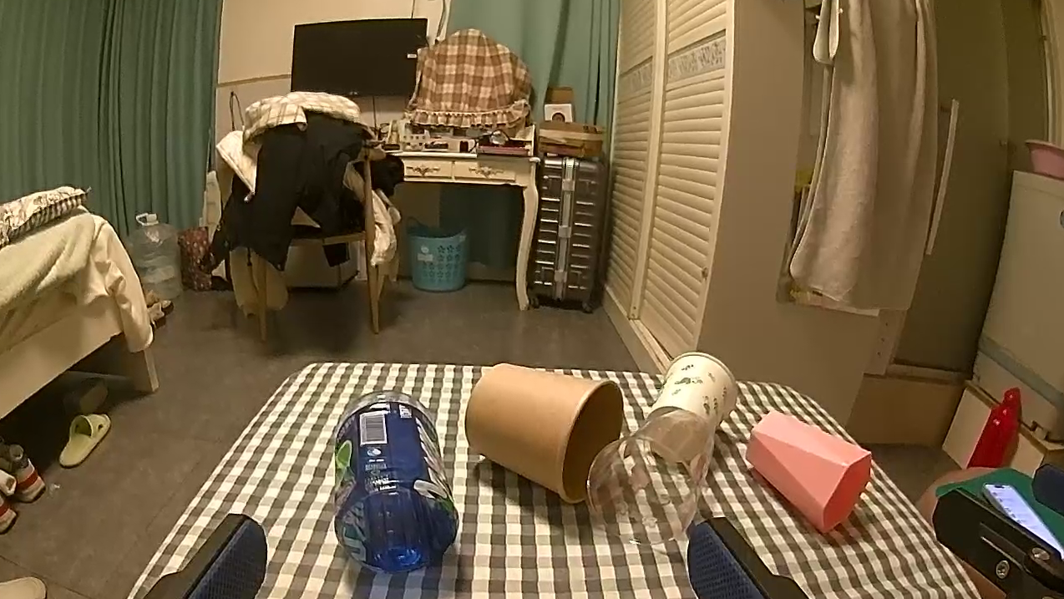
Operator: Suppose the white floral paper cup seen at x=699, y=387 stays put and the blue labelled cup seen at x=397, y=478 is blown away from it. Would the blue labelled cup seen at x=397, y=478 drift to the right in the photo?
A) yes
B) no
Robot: B
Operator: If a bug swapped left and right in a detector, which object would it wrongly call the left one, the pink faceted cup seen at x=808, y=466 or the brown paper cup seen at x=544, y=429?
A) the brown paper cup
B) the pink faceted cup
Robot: B
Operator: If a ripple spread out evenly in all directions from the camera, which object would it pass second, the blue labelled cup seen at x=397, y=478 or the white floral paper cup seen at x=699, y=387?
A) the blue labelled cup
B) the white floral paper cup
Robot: B
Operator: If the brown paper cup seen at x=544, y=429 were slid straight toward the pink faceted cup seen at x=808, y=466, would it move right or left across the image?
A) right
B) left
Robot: A
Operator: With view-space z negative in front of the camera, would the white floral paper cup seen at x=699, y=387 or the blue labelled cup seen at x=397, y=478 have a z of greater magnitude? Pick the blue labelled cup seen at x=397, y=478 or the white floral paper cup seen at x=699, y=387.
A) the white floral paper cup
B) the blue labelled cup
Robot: A
